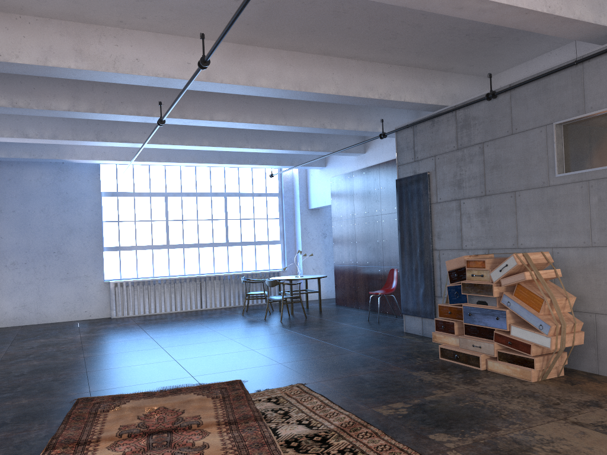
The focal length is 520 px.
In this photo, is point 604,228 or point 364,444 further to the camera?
point 604,228

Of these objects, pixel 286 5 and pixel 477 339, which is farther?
pixel 477 339

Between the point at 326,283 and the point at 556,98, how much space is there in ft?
31.3

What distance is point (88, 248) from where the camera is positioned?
12.3 meters

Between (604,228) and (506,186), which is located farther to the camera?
(506,186)

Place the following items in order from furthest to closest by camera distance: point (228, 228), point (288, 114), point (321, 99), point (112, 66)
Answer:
point (228, 228)
point (288, 114)
point (321, 99)
point (112, 66)

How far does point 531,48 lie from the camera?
6.97 m

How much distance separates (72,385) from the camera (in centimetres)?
601

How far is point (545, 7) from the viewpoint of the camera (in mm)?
4701

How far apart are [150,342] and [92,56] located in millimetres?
4765

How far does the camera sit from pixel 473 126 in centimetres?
701

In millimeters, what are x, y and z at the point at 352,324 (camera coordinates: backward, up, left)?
(-9601, -1574, -498)

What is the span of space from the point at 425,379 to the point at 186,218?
9.34 meters

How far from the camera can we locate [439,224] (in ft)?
25.3

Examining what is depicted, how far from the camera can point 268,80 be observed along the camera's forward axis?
21.5 ft

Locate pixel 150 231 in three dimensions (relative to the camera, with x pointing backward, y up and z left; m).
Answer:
(-13.04, 0.19, 4.35)

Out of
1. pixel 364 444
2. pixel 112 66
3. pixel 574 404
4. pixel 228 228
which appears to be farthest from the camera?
pixel 228 228

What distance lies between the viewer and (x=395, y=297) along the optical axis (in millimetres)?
10654

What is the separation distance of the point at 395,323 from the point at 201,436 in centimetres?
595

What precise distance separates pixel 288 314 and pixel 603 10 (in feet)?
26.4

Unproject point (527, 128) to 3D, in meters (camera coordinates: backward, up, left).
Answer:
(-6.19, 1.30, -2.38)

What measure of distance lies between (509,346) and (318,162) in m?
8.55

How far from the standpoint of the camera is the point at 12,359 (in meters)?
7.70
